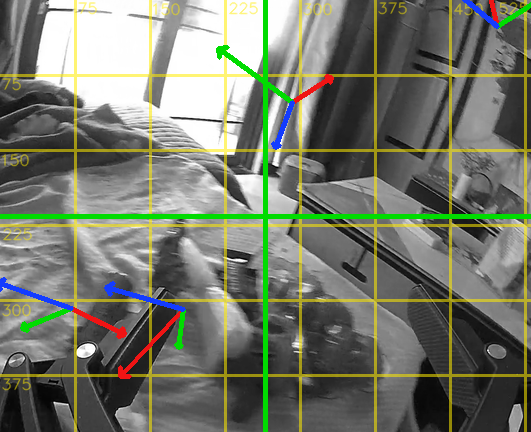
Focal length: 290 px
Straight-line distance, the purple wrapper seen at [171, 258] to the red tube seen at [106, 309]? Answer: 75 mm.
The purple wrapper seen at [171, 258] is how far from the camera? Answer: 240 mm.
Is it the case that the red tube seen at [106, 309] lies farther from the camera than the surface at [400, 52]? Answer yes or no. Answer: No.
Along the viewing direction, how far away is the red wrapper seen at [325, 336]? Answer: 215 mm.
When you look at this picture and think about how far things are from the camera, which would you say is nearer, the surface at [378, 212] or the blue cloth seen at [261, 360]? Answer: The blue cloth seen at [261, 360].
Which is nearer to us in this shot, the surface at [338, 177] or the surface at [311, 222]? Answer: The surface at [311, 222].
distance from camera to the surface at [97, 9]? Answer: 1010 mm.
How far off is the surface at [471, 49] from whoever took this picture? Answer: 1626 mm.
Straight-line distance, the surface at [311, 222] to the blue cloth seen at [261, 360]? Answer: 843 mm.
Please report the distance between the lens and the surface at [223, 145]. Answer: 2123 mm.
